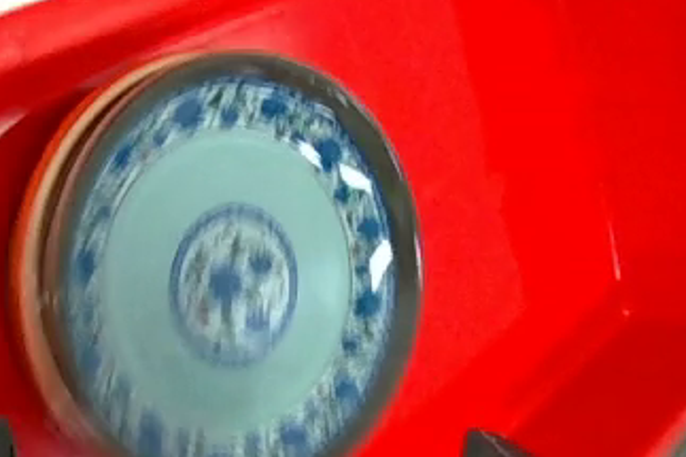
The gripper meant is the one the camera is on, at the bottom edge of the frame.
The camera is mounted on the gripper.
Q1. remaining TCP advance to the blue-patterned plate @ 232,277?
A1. 13 cm

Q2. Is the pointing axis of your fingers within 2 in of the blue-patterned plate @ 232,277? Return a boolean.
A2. false

